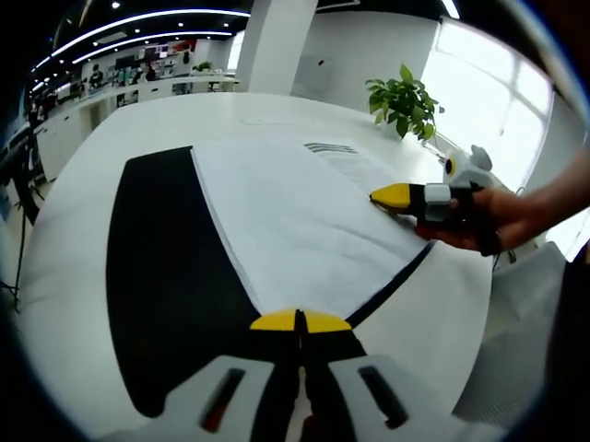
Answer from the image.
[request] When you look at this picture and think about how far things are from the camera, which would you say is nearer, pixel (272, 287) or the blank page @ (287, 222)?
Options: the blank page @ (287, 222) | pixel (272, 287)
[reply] pixel (272, 287)
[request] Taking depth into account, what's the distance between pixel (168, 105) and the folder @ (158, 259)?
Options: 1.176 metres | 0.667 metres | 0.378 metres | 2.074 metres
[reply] 0.667 metres
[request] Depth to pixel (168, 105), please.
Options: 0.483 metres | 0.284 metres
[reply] 0.483 metres
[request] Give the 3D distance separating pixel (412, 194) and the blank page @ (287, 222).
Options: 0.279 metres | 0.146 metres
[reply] 0.146 metres
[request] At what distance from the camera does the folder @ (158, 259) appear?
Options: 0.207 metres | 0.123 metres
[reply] 0.123 metres
